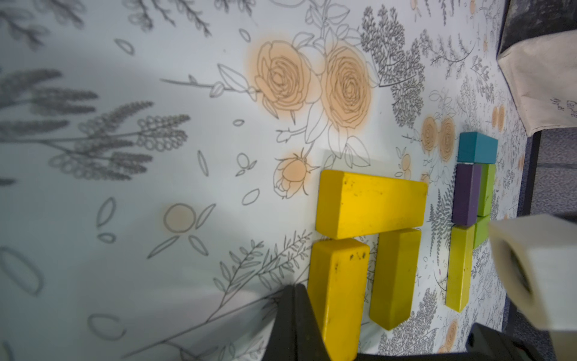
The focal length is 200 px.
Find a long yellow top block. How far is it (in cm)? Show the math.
Location: (397, 252)
Edges: (387, 329), (400, 230)
Span in pixels = √((400 − 387)² + (329 − 230)²) = 100 px
Actual span ≈ 6.1 cm
Depth = focal length × actual span / span in pixels = 200 × 6.1 / 100 = 12.2 cm
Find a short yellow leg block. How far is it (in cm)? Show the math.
Location: (365, 205)
Edges: (368, 234), (374, 176)
Span in pixels = √((374 − 368)² + (234 − 176)²) = 58 px
Actual span ≈ 2.9 cm
Depth = focal length × actual span / span in pixels = 200 × 2.9 / 58 = 10.0 cm
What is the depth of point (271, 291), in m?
0.091
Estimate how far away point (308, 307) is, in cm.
7.9
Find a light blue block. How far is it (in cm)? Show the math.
Location: (477, 146)
Edges: (476, 162), (479, 133)
Span in pixels = √((479 − 476)² + (162 − 133)²) = 29 px
Actual span ≈ 2.8 cm
Depth = focal length × actual span / span in pixels = 200 × 2.8 / 29 = 19.3 cm
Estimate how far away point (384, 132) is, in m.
0.132
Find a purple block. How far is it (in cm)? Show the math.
Location: (467, 178)
Edges: (464, 225), (469, 164)
Span in pixels = √((469 − 464)² + (225 − 164)²) = 61 px
Actual span ≈ 6.0 cm
Depth = focal length × actual span / span in pixels = 200 × 6.0 / 61 = 19.7 cm
